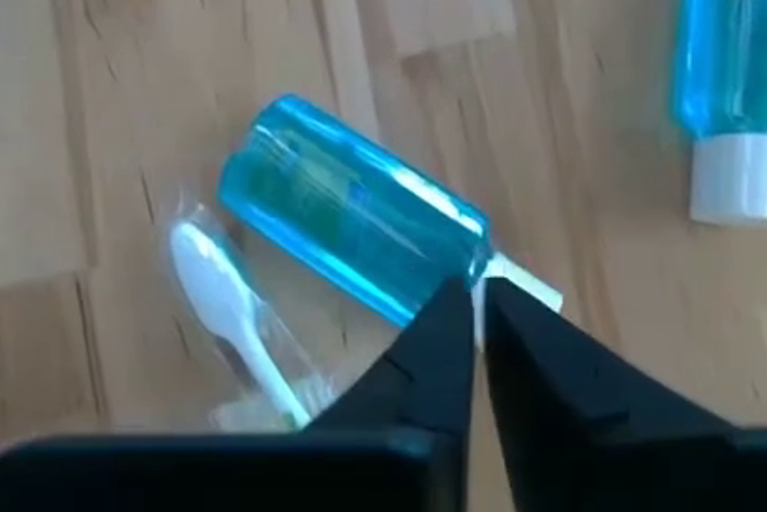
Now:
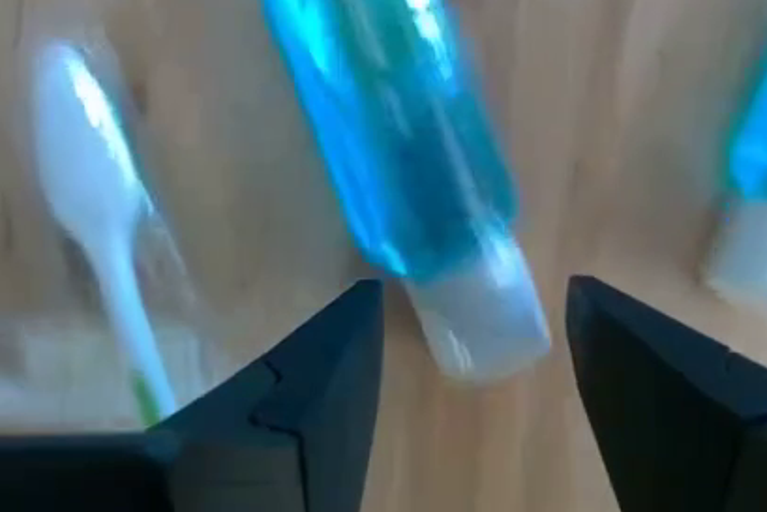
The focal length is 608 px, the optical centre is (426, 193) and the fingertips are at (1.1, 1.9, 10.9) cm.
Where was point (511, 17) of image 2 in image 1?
[469, 78]
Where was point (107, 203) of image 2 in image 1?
[233, 306]
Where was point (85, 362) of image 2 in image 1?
[254, 417]
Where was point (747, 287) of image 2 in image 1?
[722, 211]
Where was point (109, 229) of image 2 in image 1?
[240, 324]
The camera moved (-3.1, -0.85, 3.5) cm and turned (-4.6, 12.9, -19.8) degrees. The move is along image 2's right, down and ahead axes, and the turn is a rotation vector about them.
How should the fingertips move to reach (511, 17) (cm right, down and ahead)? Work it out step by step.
In image 1: (469, 78)
Lens distortion: small
Without the rotation = (469, 78) rotated by (4.6, -12.9, 19.8) degrees = (380, 25)
Disparity in x = 380 - 511 = -131 px
Pixels from centre = 380 - 426 = -46 px
Depth = (focal length * move right - pixels from centre * move ahead) / disparity = (608 * (-3.1) - (-46) * 3.5) / (-131) = (-1884.8 - (-161)) / (-131) = -1723.8 / (-131) = 13.2 cm
Right of the camera = (x - centre x) * depth / focal length = (511 - 426) * 13.2 / 608 = 1.8 cm
Down from the camera = (y - centre y) * depth / focal length = (17 - 193) * 13.2 / 608 = -3.8 cm
From the fingertips = (right, down, depth) - fingertips = (1.8, -3.8, 13.2) - (1.1, 1.9, 10.9) = (0.7, -5.7, 2.3) cm
Between the fingers? no
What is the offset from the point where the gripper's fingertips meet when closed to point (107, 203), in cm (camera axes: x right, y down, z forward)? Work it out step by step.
In image 1: (233, 306)
Lens distortion: small
Without the rotation = (233, 306) rotated by (4.6, -12.9, 19.8) degrees = (50, 162)
Disparity in x = 50 - 107 = -57 px
Pixels from centre = 50 - 426 = -376 px
Depth = (focal length * move right - pixels from centre * move ahead) / disparity = (608 * (-3.1) - (-376) * 3.5) / (-57) = (-1884.8 - (-1316)) / (-57) = -568.8 / (-57) = 10.0 cm
Right of the camera = (x - centre x) * depth / focal length = (107 - 426) * 10.0 / 608 = -5.2 cm
Down from the camera = (y - centre y) * depth / focal length = (203 - 193) * 10.0 / 608 = 0.2 cm
From the fingertips = (right, down, depth) - fingertips = (-5.2, 0.2, 10.0) - (1.1, 1.9, 10.9) = (-6.3, -1.7, -0.9) cm
Between the fingers? no
